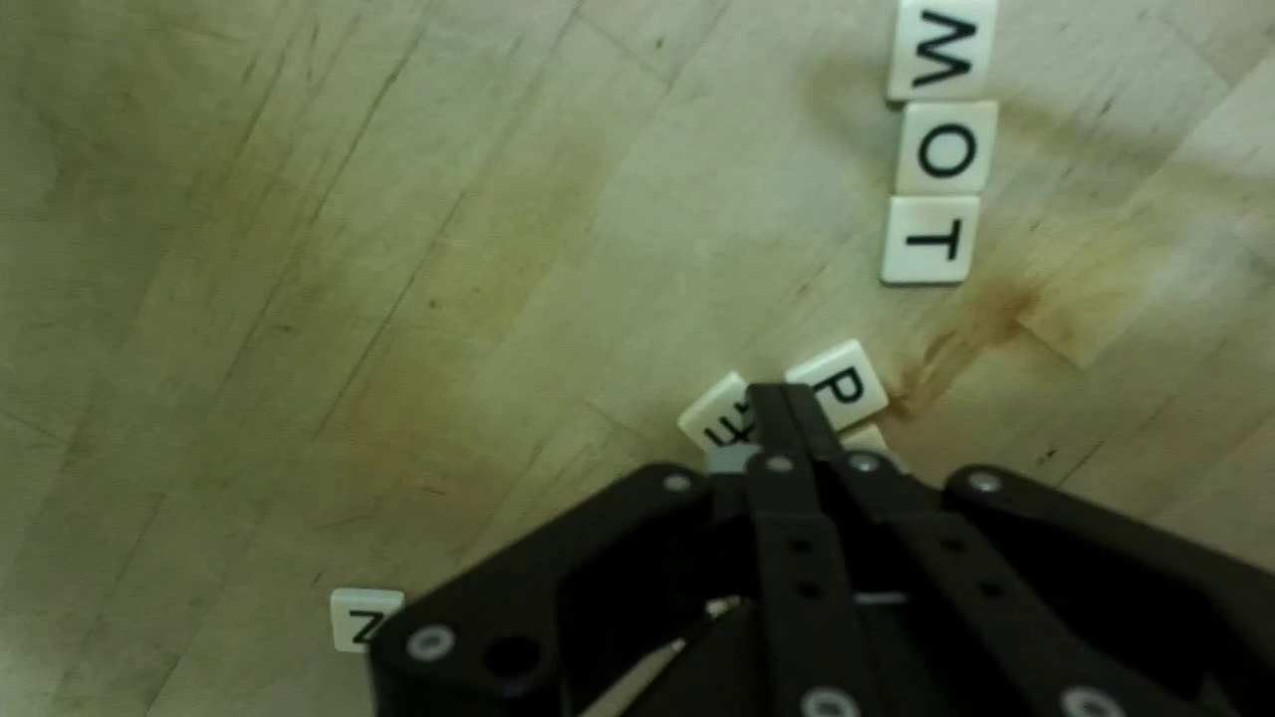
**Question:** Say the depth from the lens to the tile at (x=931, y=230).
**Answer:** Depth: 157 millimetres.

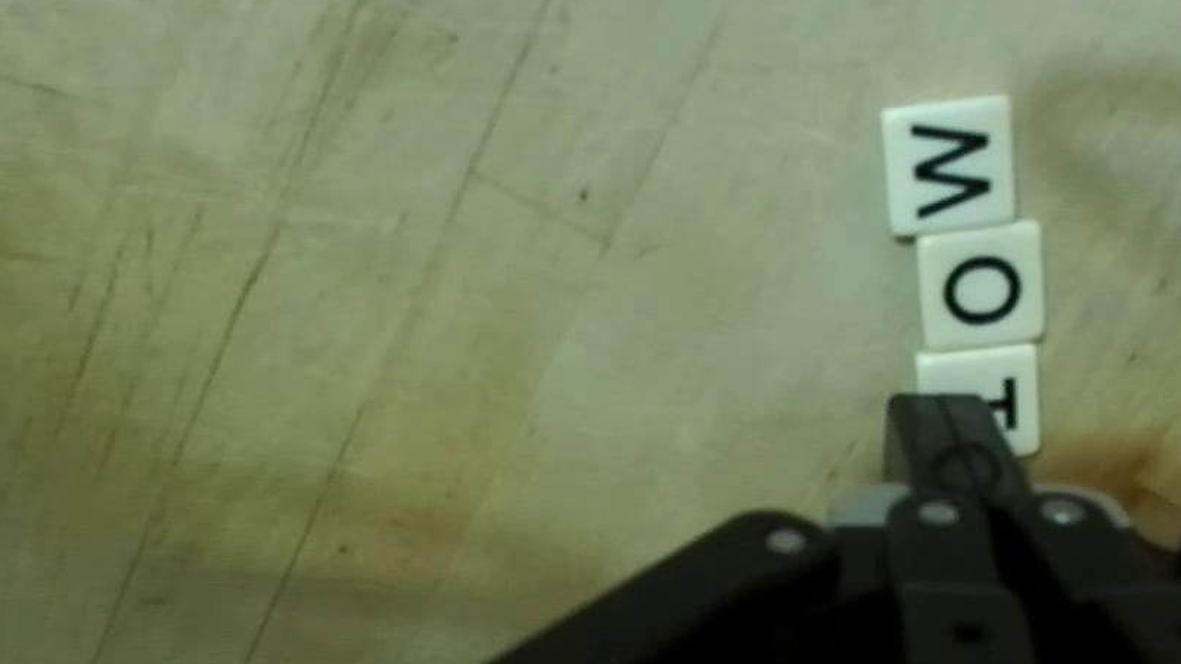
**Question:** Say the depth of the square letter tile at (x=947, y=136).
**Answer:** Depth: 159 millimetres.

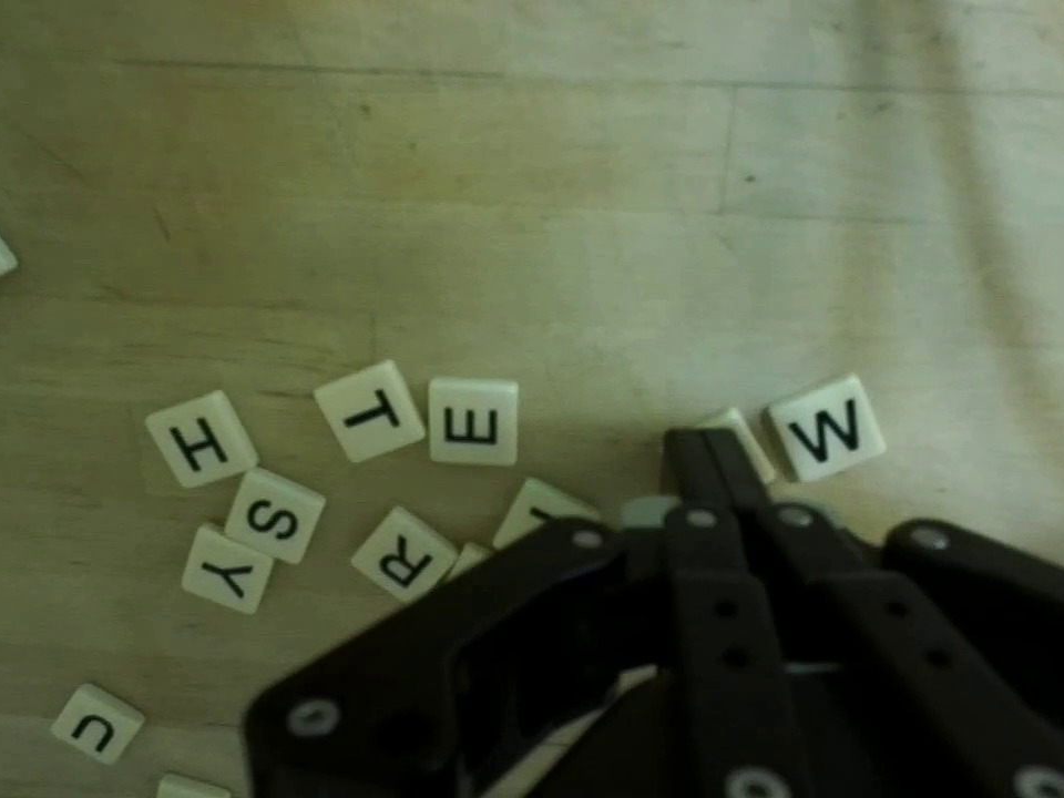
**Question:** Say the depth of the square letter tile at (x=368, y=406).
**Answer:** Depth: 175 millimetres.

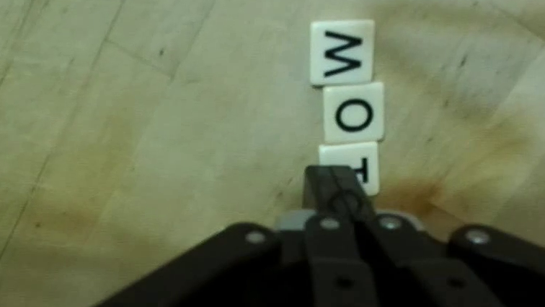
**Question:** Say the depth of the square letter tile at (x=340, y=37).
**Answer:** Depth: 158 millimetres.

